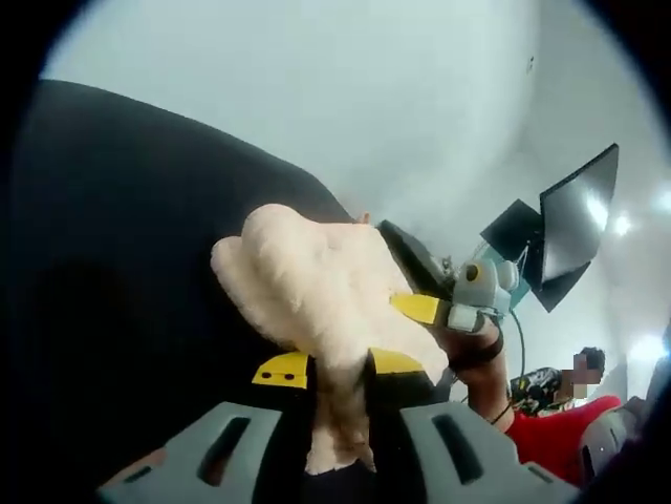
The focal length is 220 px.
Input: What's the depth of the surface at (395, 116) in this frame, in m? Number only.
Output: 0.634
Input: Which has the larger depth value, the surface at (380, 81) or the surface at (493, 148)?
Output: surface at (493, 148)
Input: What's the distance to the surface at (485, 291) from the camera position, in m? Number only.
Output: 0.233
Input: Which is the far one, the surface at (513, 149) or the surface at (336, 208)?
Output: surface at (513, 149)
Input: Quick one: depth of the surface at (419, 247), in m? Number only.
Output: 1.638
